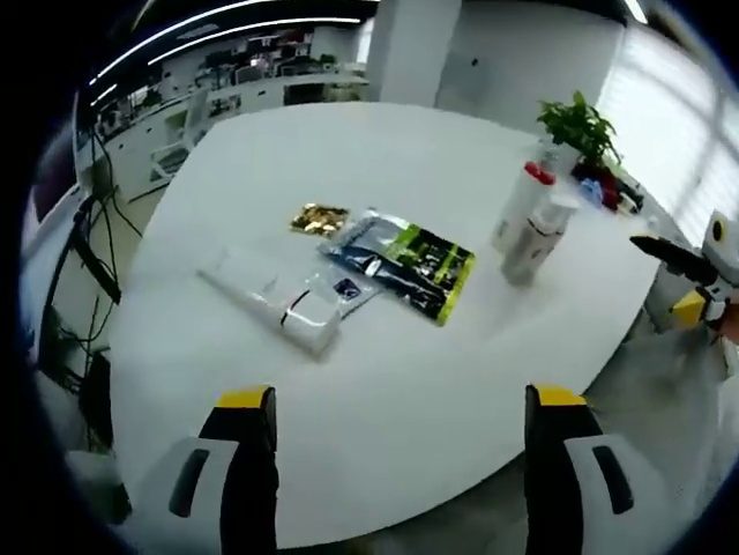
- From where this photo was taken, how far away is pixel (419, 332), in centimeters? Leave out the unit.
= 23
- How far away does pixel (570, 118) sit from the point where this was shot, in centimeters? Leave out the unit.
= 62
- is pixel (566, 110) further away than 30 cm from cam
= yes
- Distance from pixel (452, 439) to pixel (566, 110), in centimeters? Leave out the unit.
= 117
